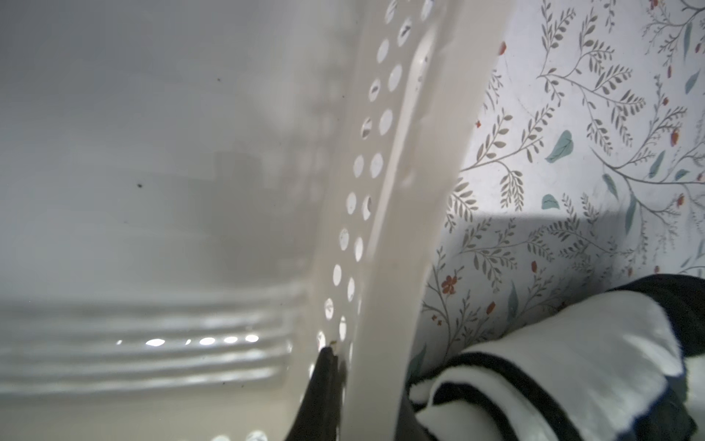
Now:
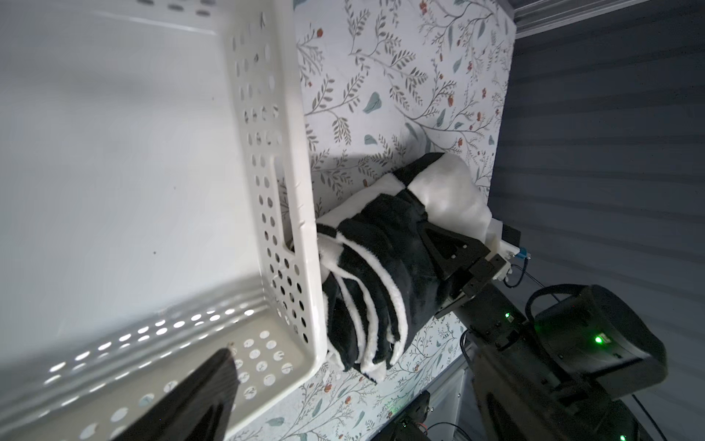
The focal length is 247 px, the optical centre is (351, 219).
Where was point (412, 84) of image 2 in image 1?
[621, 116]
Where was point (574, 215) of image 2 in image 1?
out of view
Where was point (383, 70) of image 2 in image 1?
[583, 97]
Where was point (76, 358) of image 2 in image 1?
out of view
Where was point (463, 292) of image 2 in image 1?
moved
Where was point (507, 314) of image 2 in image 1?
out of view
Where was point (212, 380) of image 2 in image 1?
on the gripper
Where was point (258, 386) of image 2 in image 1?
out of view
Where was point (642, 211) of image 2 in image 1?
out of view
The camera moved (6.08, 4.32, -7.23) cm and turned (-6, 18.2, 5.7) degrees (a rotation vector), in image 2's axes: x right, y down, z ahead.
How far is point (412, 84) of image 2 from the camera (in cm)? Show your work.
In image 1: (621, 116)
Lens distortion: small, but non-square pixels can throw off triangulation
Depth by eye ~ 32.5 cm
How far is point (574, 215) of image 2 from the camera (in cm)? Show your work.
In image 1: out of view, so can't triangulate
Depth by eye ~ 49.0 cm
